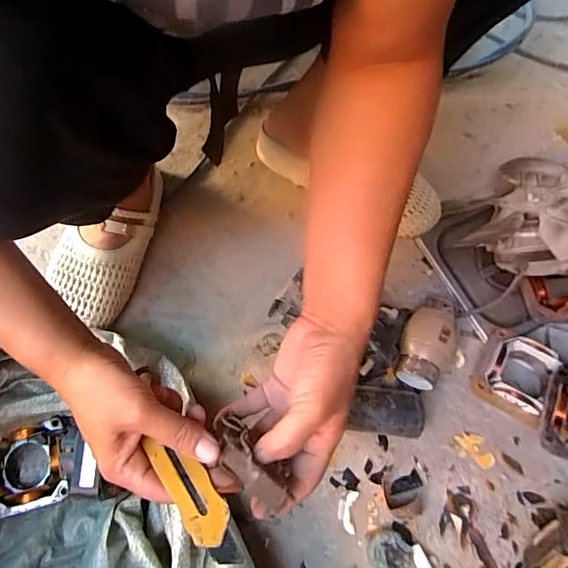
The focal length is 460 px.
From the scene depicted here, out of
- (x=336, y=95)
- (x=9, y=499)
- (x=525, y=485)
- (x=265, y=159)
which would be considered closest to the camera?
(x=336, y=95)

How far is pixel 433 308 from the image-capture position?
0.537 meters

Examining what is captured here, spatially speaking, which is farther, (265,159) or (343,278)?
(265,159)

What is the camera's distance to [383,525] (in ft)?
1.587

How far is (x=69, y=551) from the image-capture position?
43.3 cm

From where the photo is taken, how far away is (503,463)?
1.705ft

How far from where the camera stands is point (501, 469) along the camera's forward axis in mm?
518

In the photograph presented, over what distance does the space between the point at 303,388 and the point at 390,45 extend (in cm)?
23.4

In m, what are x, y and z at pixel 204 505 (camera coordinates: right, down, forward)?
(-0.054, 0.142, 0.301)

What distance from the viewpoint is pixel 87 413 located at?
30.0cm

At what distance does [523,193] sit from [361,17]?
13.73 inches

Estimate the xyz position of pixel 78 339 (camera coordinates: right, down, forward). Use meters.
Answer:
(-0.148, 0.040, 0.313)

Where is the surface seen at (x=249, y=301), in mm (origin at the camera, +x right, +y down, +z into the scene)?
(-47, 20, 566)

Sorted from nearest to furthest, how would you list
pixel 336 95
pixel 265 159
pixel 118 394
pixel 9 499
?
pixel 118 394 < pixel 336 95 < pixel 9 499 < pixel 265 159

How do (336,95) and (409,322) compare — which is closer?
(336,95)

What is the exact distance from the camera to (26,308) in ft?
0.996

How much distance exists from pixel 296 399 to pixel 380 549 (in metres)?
0.224

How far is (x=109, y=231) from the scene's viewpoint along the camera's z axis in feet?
1.646

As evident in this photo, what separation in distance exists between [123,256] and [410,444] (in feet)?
1.218

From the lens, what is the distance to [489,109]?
28.42 inches

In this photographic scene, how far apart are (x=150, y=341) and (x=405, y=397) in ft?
0.933

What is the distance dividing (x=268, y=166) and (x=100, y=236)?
0.251 metres
